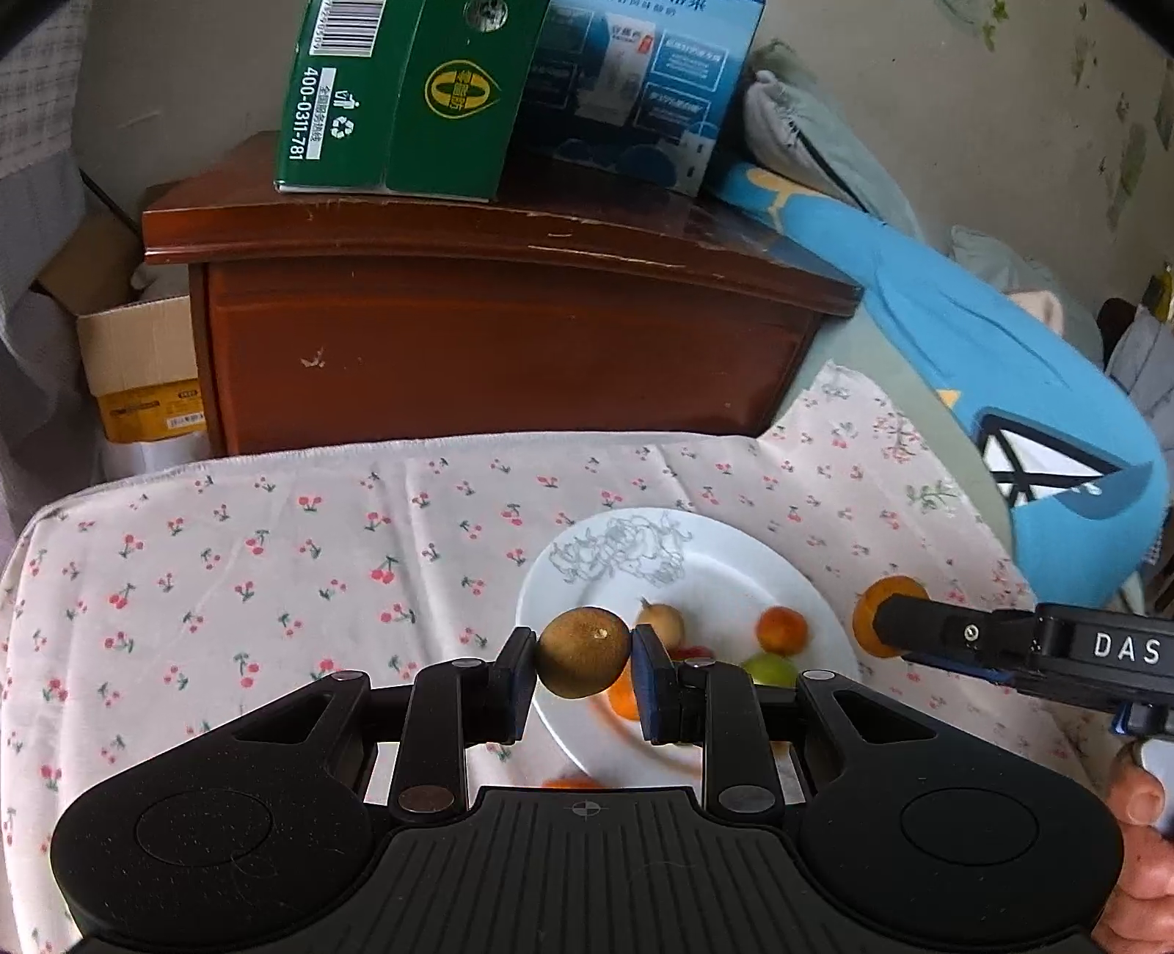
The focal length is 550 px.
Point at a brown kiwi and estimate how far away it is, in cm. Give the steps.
Location: (582, 652)
Edges: (583, 607), (583, 698)
Size in the image = 698 - 607 = 91 px
Physical size: about 2.5 cm
Distance from the camera = focal length * physical size / size in the image = 550 * 2.5 / 91 = 15.1 cm
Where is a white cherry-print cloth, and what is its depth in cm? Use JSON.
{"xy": [295, 558], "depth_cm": 26.3}
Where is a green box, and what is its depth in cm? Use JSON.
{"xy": [395, 97], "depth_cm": 18.7}
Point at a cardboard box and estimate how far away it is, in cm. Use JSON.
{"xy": [140, 374], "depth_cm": 32.2}
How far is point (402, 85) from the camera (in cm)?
18.3
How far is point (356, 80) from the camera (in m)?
0.17
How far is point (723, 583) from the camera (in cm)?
33.2
